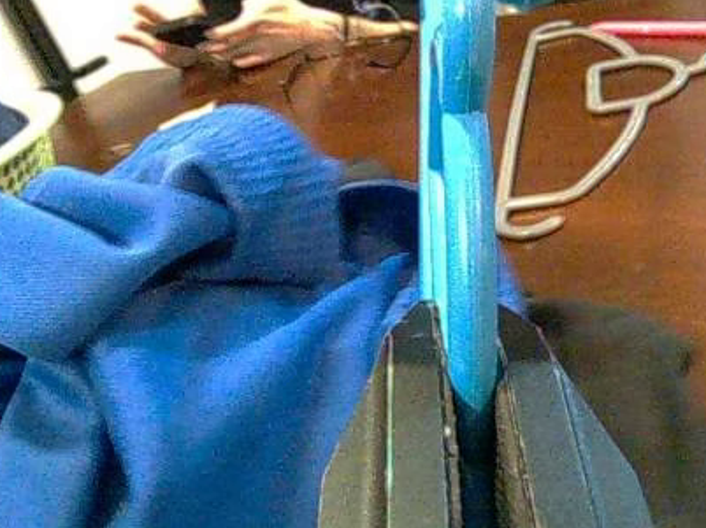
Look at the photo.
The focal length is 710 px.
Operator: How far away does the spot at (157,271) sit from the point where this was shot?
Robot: The distance between the lens and the spot at (157,271) is 0.187 m.
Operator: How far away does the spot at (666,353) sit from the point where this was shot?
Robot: The distance between the lens and the spot at (666,353) is 0.237 m.
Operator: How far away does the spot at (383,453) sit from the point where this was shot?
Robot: The distance between the lens and the spot at (383,453) is 0.076 m.
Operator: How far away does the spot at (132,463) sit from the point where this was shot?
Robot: The distance between the lens and the spot at (132,463) is 0.160 m.
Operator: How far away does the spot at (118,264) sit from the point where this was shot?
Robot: The distance between the lens and the spot at (118,264) is 0.180 m.
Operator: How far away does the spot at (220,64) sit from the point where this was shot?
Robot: The distance between the lens and the spot at (220,64) is 0.892 m.
